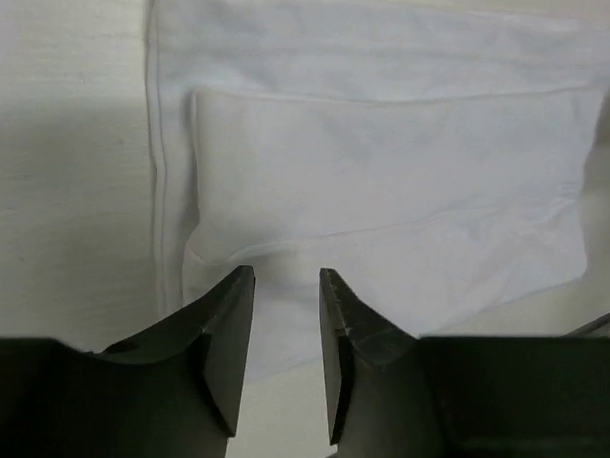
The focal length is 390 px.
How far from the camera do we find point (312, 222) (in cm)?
20.2

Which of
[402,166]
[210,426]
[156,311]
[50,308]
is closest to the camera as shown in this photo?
[210,426]

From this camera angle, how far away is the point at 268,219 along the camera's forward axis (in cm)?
18.8

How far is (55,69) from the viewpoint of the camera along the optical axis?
12.4 cm

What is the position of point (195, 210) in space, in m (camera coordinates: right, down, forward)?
(-0.047, -0.008, 0.167)

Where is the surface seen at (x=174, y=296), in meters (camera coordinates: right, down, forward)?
(-0.060, 0.031, 0.178)

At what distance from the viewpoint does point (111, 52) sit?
5.12 inches

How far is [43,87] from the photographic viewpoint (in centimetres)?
12.4

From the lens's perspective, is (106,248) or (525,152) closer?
(106,248)

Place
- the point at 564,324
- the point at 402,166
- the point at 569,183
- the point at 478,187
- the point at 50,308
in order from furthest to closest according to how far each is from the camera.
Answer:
the point at 564,324
the point at 569,183
the point at 478,187
the point at 402,166
the point at 50,308

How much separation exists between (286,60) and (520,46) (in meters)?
0.15

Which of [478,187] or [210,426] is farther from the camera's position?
[478,187]

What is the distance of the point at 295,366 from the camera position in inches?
9.43

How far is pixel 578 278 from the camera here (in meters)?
0.41

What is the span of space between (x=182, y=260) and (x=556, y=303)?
1.307ft

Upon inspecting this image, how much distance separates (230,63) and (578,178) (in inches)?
12.17

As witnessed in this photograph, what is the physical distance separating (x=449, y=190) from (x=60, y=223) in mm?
210

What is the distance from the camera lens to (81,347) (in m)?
0.17

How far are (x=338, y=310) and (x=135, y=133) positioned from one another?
10.1 cm

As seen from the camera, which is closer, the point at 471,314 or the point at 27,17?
the point at 27,17

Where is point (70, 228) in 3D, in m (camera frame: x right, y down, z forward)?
(-0.088, 0.000, 0.145)

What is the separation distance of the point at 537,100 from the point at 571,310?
0.29 m

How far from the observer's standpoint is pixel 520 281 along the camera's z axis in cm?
34.6
